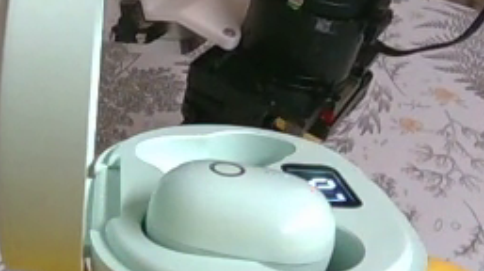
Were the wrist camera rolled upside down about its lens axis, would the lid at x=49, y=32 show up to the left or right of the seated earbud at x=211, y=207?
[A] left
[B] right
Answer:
B
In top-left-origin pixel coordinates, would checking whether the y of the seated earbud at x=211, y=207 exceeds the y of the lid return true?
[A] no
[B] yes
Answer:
B
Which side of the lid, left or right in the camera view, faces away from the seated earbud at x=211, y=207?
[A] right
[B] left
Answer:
B
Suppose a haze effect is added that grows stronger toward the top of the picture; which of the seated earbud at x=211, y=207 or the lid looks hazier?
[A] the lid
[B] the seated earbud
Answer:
A
